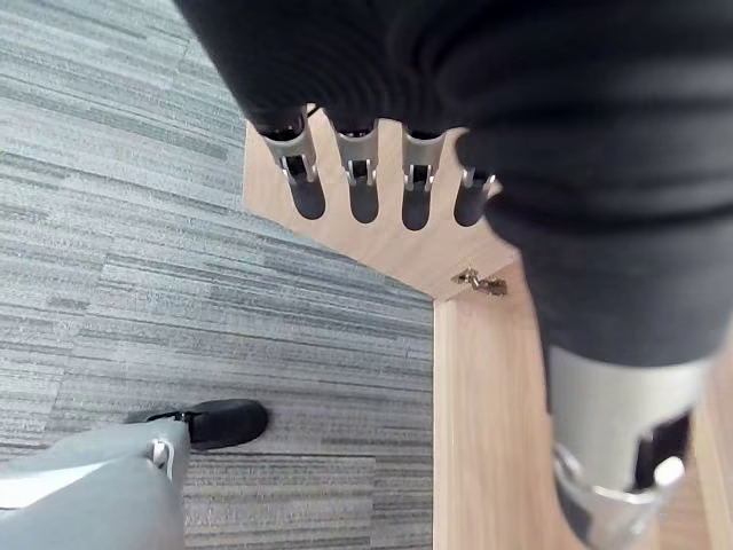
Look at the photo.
Input: Please verify whether the lens is less than 0.8 metres from pixel (332,244).
a) Yes
b) No
Output: a) Yes
Input: What distance separates pixel (218,463) from the camera?
a) 0.255 metres
b) 0.476 metres
Output: b) 0.476 metres
Input: Estimate how far from the lens pixel (62,36) is.
a) 0.388 metres
b) 0.871 metres
c) 0.581 metres
Output: c) 0.581 metres
